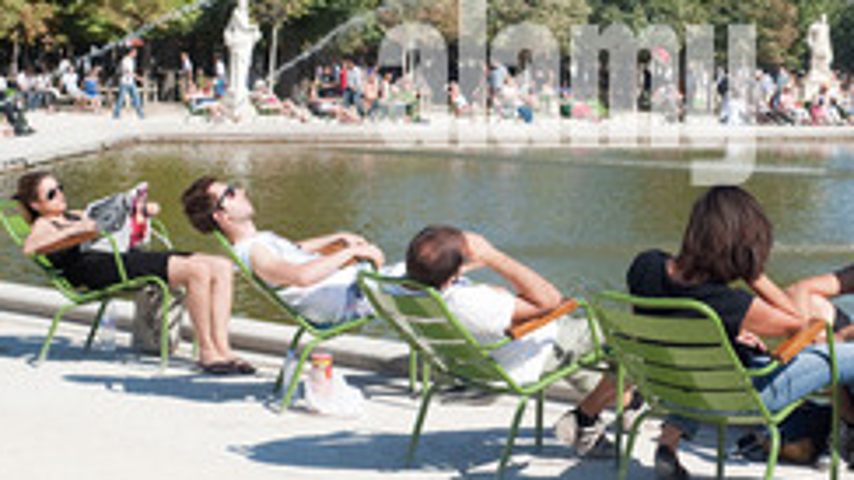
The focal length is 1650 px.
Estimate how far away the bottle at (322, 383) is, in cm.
713.3
